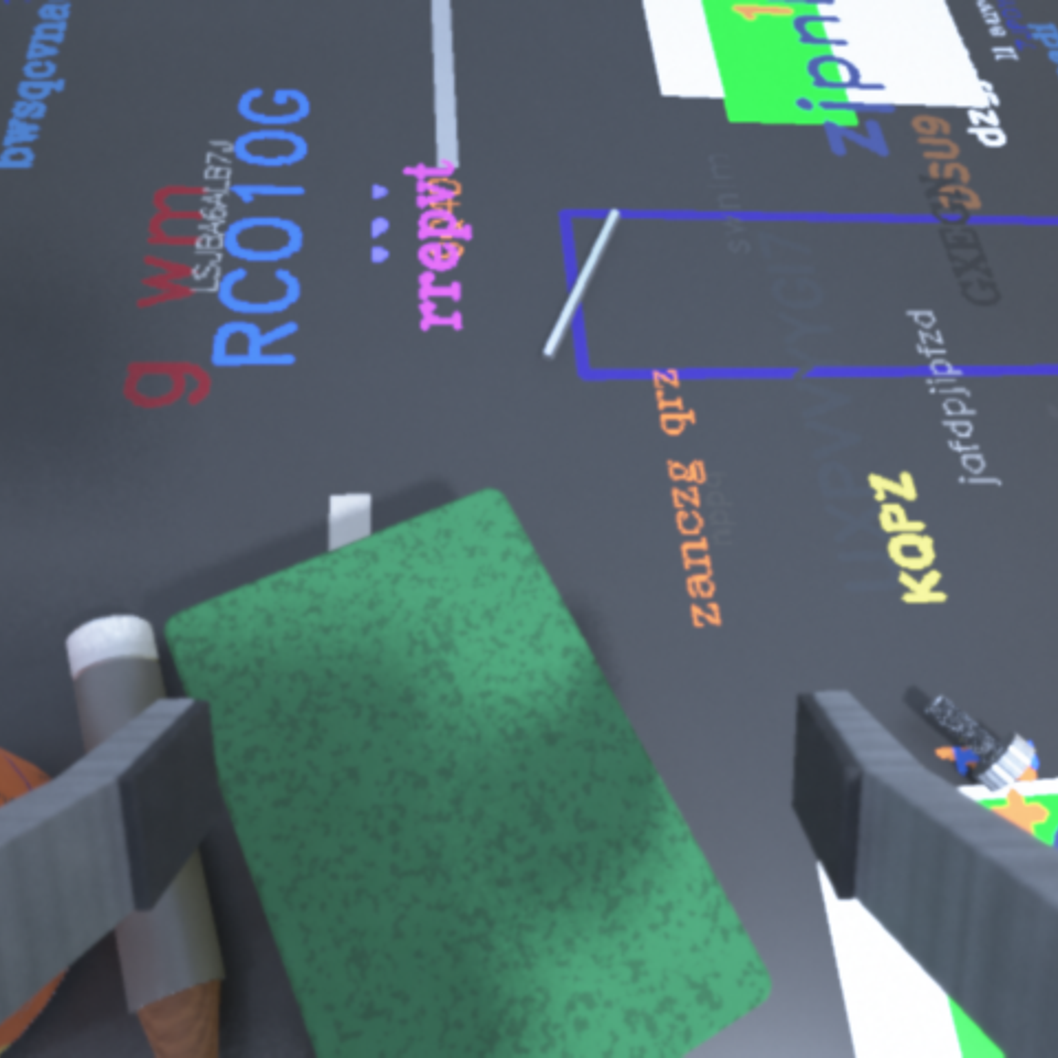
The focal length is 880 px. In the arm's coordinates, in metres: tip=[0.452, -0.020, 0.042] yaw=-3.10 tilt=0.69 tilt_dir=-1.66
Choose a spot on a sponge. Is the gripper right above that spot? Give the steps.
Sponge: pixel (457, 807)
Going straight down, the gripper lands at: (498, 794)
Error right in the image ≈ -0.008 m
Error up in the image ≈ -0.003 m
Image right, in the arm's axes = (cos(yaw), sin(yaw)) = (cos(-3.10), sin(-3.10)) = (-0.999, -0.042)
Image up, in the arm's axes = (-sin(yaw), cos(yaw)) = (0.042, -0.999)
Move = error right × image right + error up × image up = -0.008 × (-0.999, -0.042) + (-0.003) × (0.042, -0.999) = (0.008, 0.003) m
Goal = tip + move = (0.452, -0.020) + (0.008, 0.003) = (0.460, -0.017) m
Length of the move = √(0.008² + 0.003²) = 0.009 m
Lined up (within 0.02 m)? 0.009 < 0.02, so yes
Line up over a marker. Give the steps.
Marker: pixel (181, 922)
Going straight down, the gripper lands at: (498, 794)
Error right in the image ≈ -0.059 m
Error up in the image ≈ -0.021 m
Image right, in the arm's axes = (cos(yaw), sin(yaw)) = (cos(-3.10), sin(-3.10)) = (-0.999, -0.042)
Image up, in the arm's axes = (-sin(yaw), cos(yaw)) = (0.042, -0.999)
Move = error right × image right + error up × image up = -0.059 × (-0.999, -0.042) + (-0.021) × (0.042, -0.999) = (0.058, 0.023) m
Goal = tip + move = (0.452, -0.020) + (0.058, 0.023) = (0.510, 0.003) m
Length of the move = √(0.058² + 0.023²) = 0.062 m
Already lined up (within 0.02 m)? 0.062 ≥ 0.02, so no
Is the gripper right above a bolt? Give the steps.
Bolt: pixel (990, 752)
Going straight down, the gripper lands at: (498, 794)
Error right in the image ≈ 0.115 m
Error up in the image ≈ 0.015 m
Image right, in the arm's axes = (cos(yaw), sin(yaw)) = (cos(-3.10), sin(-3.10)) = (-0.999, -0.042)
Image up, in the arm's axes = (-sin(yaw), cos(yaw)) = (0.042, -0.999)
Move = error right × image right + error up × image up = 0.115 × (-0.999, -0.042) + 0.015 × (0.042, -0.999) = (-0.114, -0.020) m
Goal = tip + move = (0.452, -0.020) + (-0.114, -0.020) = (0.338, -0.040) m
Length of the move = √((-0.114)² + (-0.020)²) = 0.116 m
Lined up (within 0.02 m)? 0.116 ≥ 0.02, so no
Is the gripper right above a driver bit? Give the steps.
Driver bit: pixel (580, 287)
Going straight down, the gripper lands at: (498, 794)
Error right in the image ≈ 0.021 m
Error up in the image ≈ 0.152 m
Image right, in the arm's axes = (cos(yaw), sin(yaw)) = (cos(-3.10), sin(-3.10)) = (-0.999, -0.042)
Image up, in the arm's axes = (-sin(yaw), cos(yaw)) = (0.042, -0.999)
Move = error right × image right + error up × image up = 0.021 × (-0.999, -0.042) + 0.152 × (0.042, -0.999) = (-0.015, -0.153) m
Goal = tip + move = (0.452, -0.020) + (-0.015, -0.153) = (0.437, -0.173) m
Length of the move = √((-0.015)² + (-0.153)²) = 0.154 m
Lined up (within 0.02 m)? 0.154 ≥ 0.02, so no
